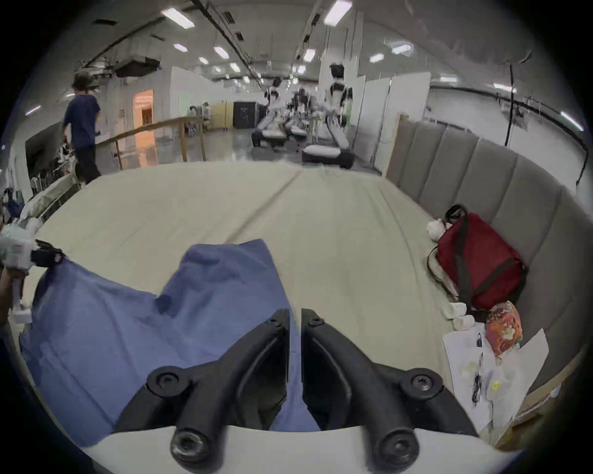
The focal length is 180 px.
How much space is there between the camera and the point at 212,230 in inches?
13.54

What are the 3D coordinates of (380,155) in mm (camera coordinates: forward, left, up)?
(2556, -1415, 1385)

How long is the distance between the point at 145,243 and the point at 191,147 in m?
5.10

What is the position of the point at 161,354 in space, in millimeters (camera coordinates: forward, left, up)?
(139, 164, -143)

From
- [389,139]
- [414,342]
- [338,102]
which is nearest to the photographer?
[414,342]

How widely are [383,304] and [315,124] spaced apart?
159.90 inches

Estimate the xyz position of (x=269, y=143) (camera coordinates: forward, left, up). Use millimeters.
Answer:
(3155, 549, 1868)

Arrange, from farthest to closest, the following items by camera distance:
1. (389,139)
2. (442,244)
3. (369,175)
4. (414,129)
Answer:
1. (389,139)
2. (369,175)
3. (414,129)
4. (442,244)

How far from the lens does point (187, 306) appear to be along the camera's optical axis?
0.20 metres

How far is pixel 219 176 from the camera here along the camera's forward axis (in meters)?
0.61

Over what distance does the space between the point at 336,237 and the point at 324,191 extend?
0.818ft

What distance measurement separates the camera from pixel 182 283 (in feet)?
0.71

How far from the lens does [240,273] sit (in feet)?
0.82

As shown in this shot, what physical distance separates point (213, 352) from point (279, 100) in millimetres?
3766

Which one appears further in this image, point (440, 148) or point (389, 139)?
point (389, 139)

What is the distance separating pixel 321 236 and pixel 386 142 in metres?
2.85

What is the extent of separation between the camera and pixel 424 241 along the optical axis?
39.1 cm

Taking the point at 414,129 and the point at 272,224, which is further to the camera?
the point at 414,129

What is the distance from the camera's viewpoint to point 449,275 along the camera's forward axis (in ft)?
0.96

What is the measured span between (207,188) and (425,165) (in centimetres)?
80.7

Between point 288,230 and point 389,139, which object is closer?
point 288,230

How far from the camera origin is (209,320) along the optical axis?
0.622 ft

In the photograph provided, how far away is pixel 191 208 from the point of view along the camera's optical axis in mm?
407
